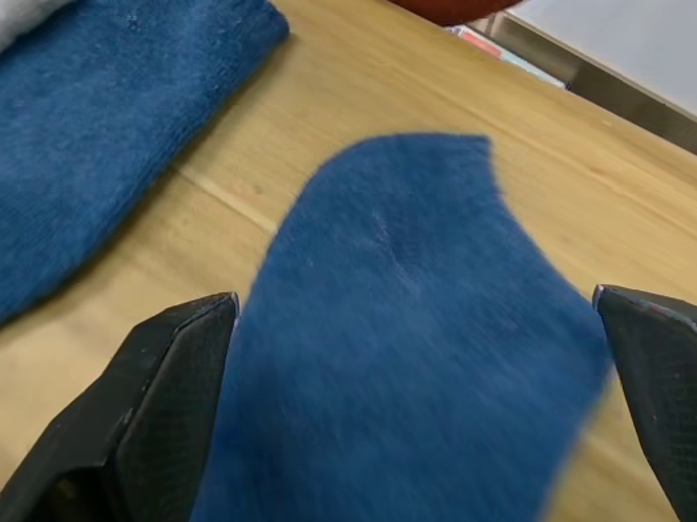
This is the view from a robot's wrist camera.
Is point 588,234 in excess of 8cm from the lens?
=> Yes
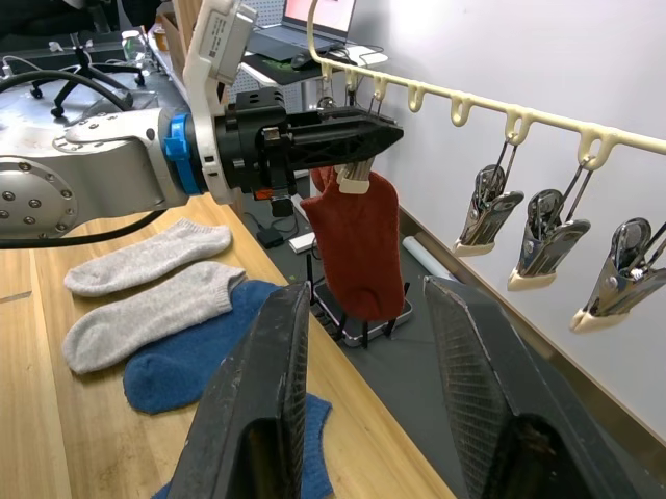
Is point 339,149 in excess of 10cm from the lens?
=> Yes
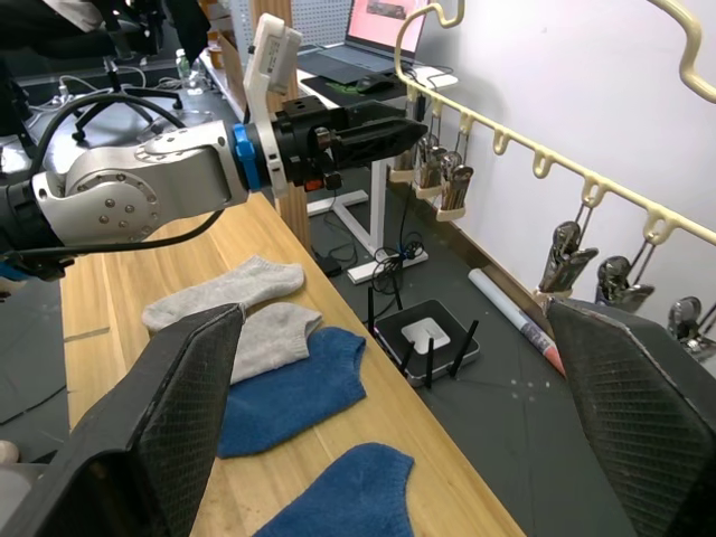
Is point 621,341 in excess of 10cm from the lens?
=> No
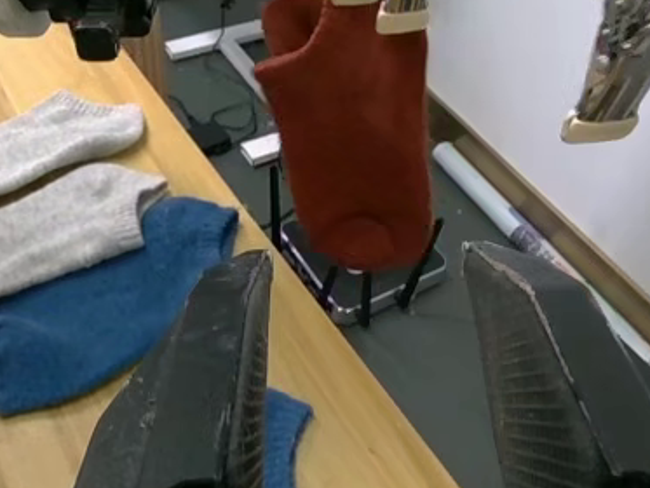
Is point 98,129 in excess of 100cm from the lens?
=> No
